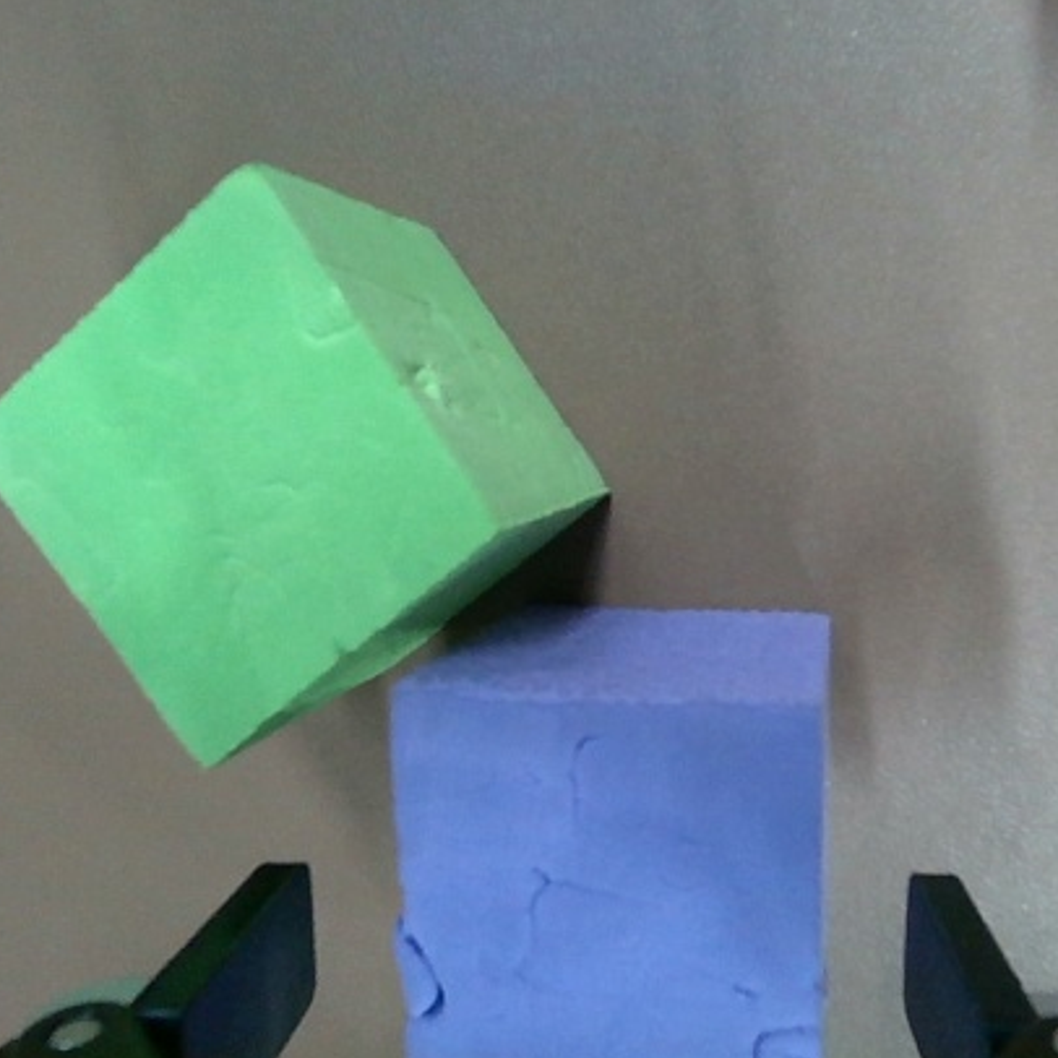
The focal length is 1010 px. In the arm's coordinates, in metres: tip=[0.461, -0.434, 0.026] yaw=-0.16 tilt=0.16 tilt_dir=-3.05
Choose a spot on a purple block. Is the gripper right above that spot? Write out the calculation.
Purple block: pixel (611, 767)
Going straight down, the gripper lands at: (611, 924)
Offset right in the image ≈ 0.006 m
Offset up in the image ≈ 0.036 m
Image right, in the arm's axes = (cos(yaw), sin(yaw)) = (cos(-0.16), sin(-0.16)) = (0.987, -0.159)
Image up, in the arm's axes = (-sin(yaw), cos(yaw)) = (0.159, 0.987)
Move = offset right × image right + offset up × image up = 0.006 × (0.987, -0.159) + 0.036 × (0.159, 0.987) = (0.012, 0.035) m
Goal = tip + move = (0.461, -0.434) + (0.012, 0.035) = (0.473, -0.399) m
Length of the move = √(0.012² + 0.035²) = 0.037 m
Lined up (within 0.02 m)? 0.037 ≥ 0.02, so no
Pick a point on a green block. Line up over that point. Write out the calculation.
Green block: pixel (287, 446)
Going straight down, the gripper lands at: (611, 924)
Offset right in the image ≈ -0.036 m
Offset up in the image ≈ 0.079 m
Image right, in the arm's axes = (cos(yaw), sin(yaw)) = (cos(-0.16), sin(-0.16)) = (0.987, -0.159)
Image up, in the arm's axes = (-sin(yaw), cos(yaw)) = (0.159, 0.987)
Move = offset right × image right + offset up × image up = -0.036 × (0.987, -0.159) + 0.079 × (0.159, 0.987) = (-0.023, 0.084) m
Goal = tip + move = (0.461, -0.434) + (-0.023, 0.084) = (0.438, -0.350) m
Length of the move = √((-0.023)² + 0.084²) = 0.087 m
Lined up before the move (within 0.02 m)? 0.087 ≥ 0.02, so no
